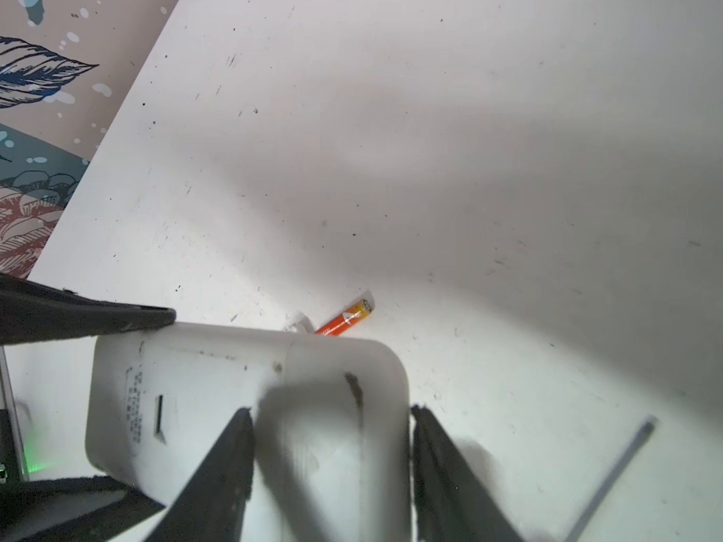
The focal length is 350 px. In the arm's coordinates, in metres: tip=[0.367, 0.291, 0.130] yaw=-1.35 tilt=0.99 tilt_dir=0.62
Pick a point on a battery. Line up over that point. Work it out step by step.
Battery: pixel (345, 320)
Going straight down, the gripper lands at: (330, 425)
Offset right in the image ≈ -0.058 m (as if seen from straight overhead; perspective puts the point's pixel right of the landing spot)
Offset up in the image ≈ 0.048 m
Image right, in the arm's axes = (cos(yaw), sin(yaw)) = (cos(-1.35), sin(-1.35)) = (0.219, -0.976)
Image up, in the arm's axes = (-sin(yaw), cos(yaw)) = (0.976, 0.219)
Move = offset right × image right + offset up × image up = -0.058 × (0.219, -0.976) + 0.048 × (0.976, 0.219) = (0.034, 0.067) m
Target = tip + move = (0.367, 0.291) + (0.034, 0.067) = (0.401, 0.358) m
Distance to move = √(0.034² + 0.067²) = 0.075 m
Already lined up (within 0.02 m)? 0.075 ≥ 0.02, so no
